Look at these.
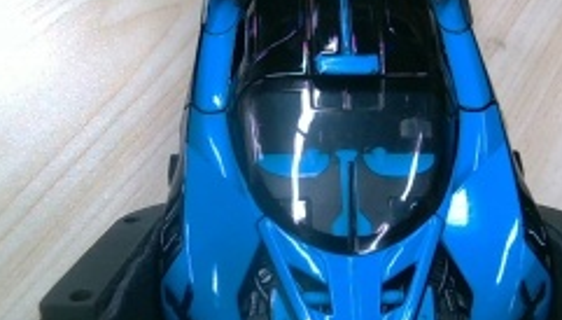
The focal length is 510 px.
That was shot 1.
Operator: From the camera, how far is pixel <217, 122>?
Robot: approx. 101 millimetres
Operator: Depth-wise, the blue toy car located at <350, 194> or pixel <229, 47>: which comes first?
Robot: the blue toy car located at <350, 194>
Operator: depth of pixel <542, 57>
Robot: approx. 145 millimetres
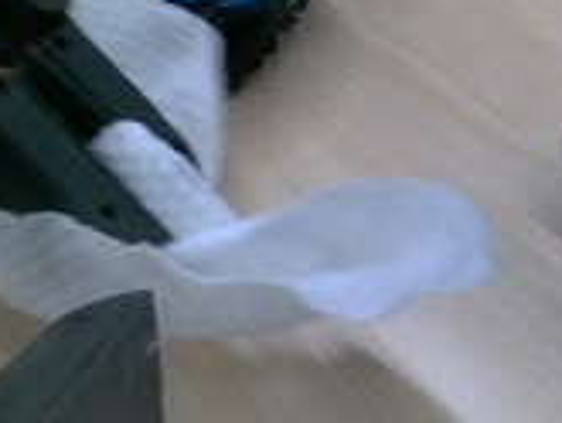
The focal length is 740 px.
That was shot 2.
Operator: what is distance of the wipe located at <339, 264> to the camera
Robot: approx. 130 millimetres
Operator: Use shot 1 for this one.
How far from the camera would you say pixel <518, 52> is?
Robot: approx. 145 millimetres
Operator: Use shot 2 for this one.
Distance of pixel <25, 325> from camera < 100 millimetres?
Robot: no
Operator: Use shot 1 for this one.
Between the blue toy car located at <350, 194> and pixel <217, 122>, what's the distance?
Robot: approx. 30 millimetres
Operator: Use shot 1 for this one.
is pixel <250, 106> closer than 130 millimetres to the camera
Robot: yes
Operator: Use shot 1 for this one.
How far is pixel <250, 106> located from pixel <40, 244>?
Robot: approx. 57 millimetres
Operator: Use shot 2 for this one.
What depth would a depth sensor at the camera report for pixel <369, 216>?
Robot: approx. 125 millimetres
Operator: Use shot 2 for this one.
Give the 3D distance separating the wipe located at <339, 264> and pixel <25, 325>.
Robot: approx. 90 millimetres
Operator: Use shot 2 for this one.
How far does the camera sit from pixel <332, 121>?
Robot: approx. 209 millimetres
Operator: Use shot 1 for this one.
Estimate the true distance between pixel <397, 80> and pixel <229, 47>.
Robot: approx. 38 millimetres
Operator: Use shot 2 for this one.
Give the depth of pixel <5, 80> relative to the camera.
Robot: approx. 137 millimetres
